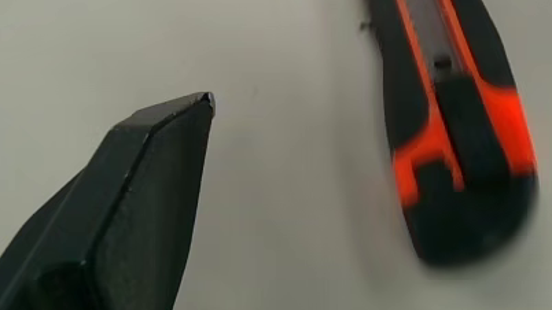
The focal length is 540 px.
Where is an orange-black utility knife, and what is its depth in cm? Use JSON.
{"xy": [463, 154], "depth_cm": 12.6}
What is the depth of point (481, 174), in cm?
12.3
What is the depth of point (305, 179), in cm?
13.3
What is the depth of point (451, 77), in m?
0.136
